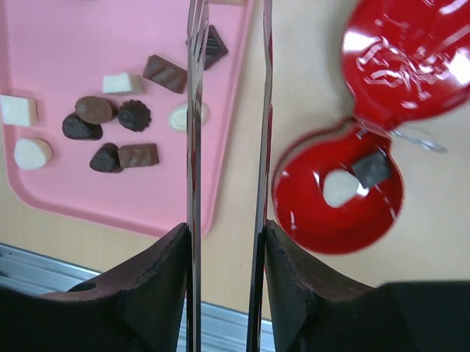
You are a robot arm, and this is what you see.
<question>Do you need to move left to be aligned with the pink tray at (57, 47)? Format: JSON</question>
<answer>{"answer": true}</answer>
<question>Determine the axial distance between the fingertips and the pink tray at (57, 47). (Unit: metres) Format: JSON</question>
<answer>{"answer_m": 0.189}</answer>
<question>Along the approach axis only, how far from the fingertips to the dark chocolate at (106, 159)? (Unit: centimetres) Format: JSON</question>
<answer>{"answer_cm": 12.4}</answer>
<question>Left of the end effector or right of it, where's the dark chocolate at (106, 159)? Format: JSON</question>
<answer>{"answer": "left"}</answer>
